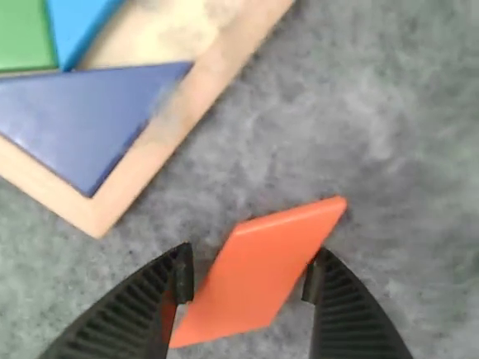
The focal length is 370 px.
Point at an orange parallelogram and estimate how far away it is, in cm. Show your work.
Pixel: (268, 255)
Opposite edges: (221, 249), (289, 294)
Apparent size = √((289 - 221)² + (294 - 249)²) = 82 px
Real size ≈ 2.8 cm
Depth = focal length · real size / apparent size = 370 · 2.8 / 82 = 12.6 cm
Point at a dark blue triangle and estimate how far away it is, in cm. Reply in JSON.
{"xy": [66, 115], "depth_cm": 11.0}
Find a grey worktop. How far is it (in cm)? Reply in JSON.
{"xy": [380, 124], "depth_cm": 11.7}
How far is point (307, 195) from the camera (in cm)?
12.4
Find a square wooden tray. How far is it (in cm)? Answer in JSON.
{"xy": [160, 153], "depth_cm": 11.3}
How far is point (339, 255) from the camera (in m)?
0.131
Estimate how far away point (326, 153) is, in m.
0.120
